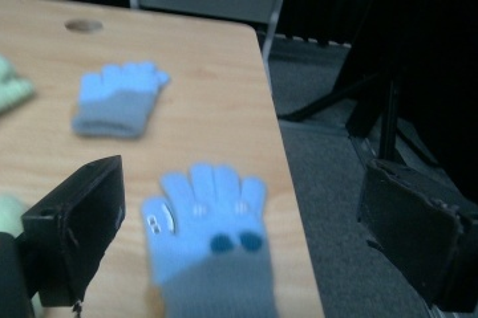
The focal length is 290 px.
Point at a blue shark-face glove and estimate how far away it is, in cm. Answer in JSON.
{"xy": [203, 223], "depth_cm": 18.0}
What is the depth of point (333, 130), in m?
1.300
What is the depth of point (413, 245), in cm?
7.0
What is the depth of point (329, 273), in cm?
81.9
